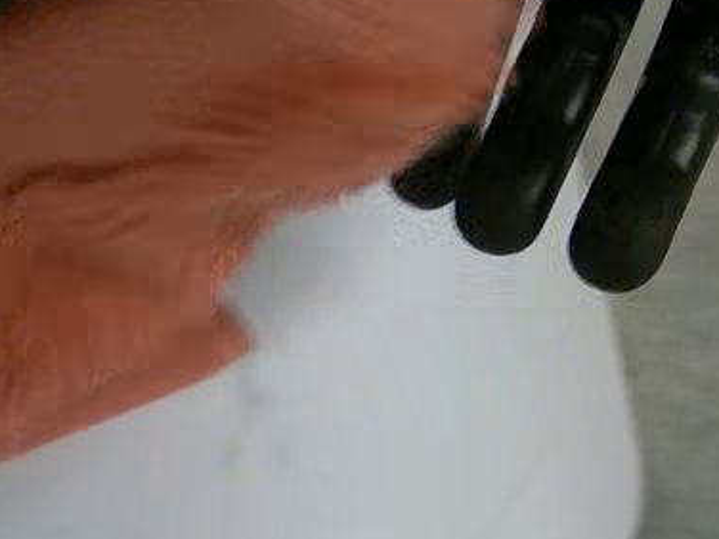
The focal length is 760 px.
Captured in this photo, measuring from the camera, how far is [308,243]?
0.241m

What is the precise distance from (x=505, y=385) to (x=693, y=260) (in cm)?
22.9

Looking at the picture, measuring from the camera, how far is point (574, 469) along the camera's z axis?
1.406 feet

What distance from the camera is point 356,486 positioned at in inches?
9.63

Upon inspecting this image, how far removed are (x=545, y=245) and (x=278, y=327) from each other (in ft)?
0.837

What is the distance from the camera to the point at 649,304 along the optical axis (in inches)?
21.01

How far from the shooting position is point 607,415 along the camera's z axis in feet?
1.641

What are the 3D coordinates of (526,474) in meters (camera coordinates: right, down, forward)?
(0.082, 0.100, 0.365)

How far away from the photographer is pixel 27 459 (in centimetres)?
15.3

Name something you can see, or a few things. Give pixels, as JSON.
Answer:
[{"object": "orange towel", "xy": [69, 201]}]

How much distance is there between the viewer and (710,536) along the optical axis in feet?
1.803

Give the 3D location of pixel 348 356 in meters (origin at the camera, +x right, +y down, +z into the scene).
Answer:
(-0.003, 0.029, 0.250)

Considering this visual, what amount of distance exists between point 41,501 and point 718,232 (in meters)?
0.466

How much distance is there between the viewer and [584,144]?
52.9cm

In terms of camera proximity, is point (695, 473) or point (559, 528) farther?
point (695, 473)

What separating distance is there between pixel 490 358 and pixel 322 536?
147mm

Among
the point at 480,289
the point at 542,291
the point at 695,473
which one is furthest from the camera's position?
the point at 695,473
